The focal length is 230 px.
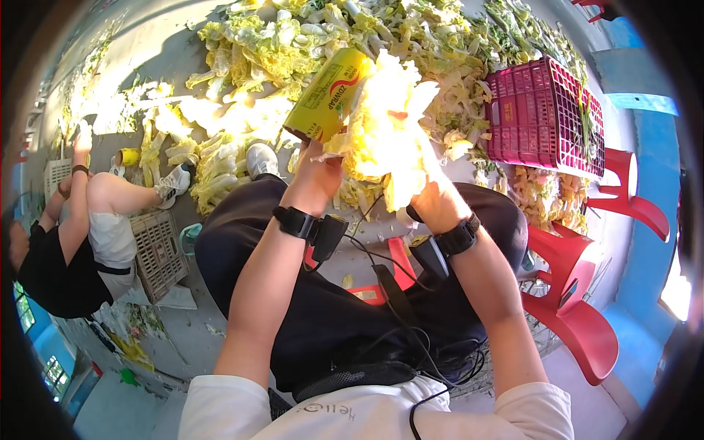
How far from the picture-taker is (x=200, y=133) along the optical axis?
763mm

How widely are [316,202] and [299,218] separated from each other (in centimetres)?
3.6

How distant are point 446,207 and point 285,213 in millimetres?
219

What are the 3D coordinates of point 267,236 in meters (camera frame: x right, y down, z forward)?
(-0.120, 0.015, 0.306)

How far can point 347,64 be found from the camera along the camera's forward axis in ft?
0.932

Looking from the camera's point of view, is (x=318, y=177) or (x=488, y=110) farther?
(x=488, y=110)

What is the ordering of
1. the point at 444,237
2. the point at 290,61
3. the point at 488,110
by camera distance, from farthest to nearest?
1. the point at 488,110
2. the point at 290,61
3. the point at 444,237

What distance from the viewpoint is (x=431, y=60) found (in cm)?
65.4

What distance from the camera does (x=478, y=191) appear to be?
0.414m

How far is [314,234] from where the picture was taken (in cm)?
31.8

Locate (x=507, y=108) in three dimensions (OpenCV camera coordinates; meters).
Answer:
(0.608, -0.458, 0.629)

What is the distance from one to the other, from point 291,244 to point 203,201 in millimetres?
662

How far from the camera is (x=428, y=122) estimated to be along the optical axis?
0.771m

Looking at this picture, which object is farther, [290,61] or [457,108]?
[457,108]

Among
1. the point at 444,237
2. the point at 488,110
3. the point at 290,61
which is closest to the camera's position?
the point at 444,237

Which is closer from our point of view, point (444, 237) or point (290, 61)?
point (444, 237)

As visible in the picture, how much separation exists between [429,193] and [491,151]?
0.754m

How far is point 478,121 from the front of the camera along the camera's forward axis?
0.779 meters

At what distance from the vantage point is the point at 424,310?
0.386 m

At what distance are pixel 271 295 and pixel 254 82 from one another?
82.0 centimetres

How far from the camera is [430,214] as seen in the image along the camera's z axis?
295mm

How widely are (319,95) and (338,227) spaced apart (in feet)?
0.652

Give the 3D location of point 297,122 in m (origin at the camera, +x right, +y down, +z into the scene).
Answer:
(-0.080, -0.151, 0.298)
